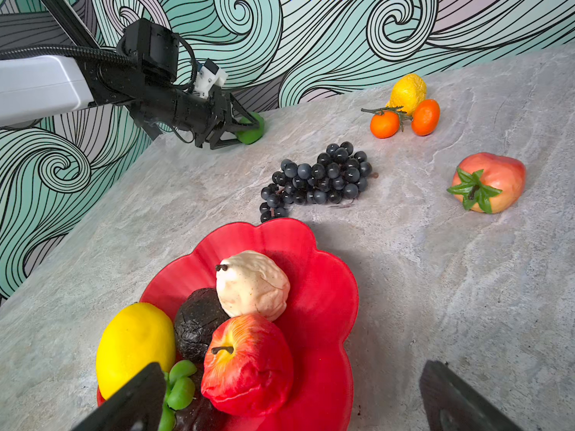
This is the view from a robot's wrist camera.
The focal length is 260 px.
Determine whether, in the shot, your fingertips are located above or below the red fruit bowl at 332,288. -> The fingertips appear below the red fruit bowl at 332,288 in the shot.
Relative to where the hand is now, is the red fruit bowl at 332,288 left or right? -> Right, as far as I can tell.
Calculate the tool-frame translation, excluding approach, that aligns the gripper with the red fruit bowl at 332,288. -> You'd move 39 mm right and 63 mm down.
